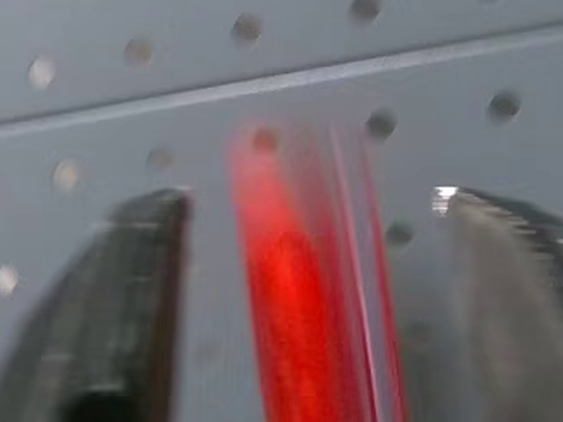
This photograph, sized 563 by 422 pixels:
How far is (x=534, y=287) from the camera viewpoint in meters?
0.078

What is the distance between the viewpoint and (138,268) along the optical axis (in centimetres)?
7.6

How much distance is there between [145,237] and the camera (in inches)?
3.23

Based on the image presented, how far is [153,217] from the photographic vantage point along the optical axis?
3.41 inches

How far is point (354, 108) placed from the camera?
0.483 feet

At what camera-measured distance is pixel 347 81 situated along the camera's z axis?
0.480ft

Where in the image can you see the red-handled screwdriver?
(313, 338)

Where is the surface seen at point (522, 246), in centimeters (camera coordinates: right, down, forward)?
(2.9, 0.4, 8.3)

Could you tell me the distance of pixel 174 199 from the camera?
9.3cm

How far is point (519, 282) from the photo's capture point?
3.22 inches
